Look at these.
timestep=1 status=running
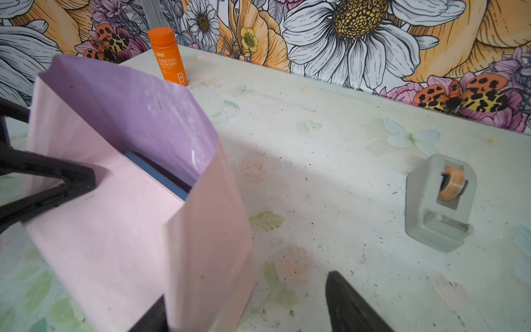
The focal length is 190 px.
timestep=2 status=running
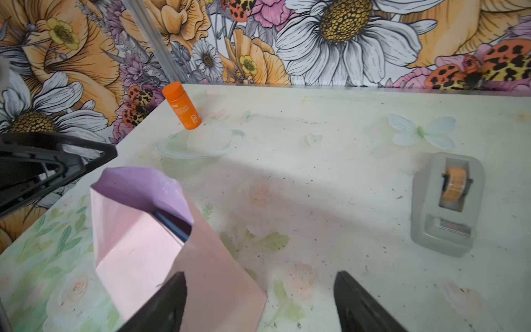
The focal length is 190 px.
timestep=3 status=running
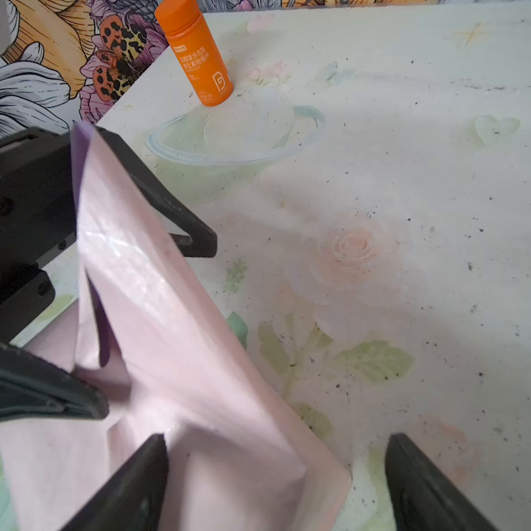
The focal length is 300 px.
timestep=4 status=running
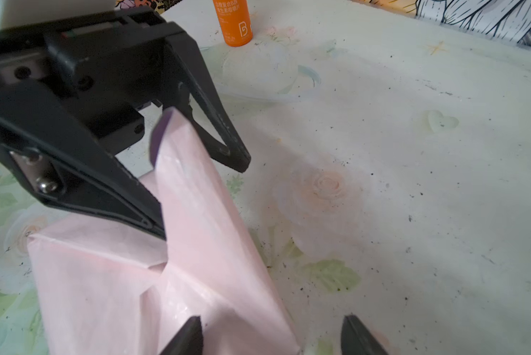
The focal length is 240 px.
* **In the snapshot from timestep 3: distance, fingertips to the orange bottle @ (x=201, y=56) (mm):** 434
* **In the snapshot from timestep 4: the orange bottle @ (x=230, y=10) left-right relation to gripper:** left
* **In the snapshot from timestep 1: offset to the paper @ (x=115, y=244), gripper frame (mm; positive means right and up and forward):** -86, 3, 21
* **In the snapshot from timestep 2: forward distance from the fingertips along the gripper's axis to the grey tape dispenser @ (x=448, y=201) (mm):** 130
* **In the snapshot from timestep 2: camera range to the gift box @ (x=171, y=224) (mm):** 195
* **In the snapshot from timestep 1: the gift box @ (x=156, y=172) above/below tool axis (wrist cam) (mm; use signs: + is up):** 26
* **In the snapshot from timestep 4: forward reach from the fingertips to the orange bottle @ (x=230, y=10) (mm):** 400
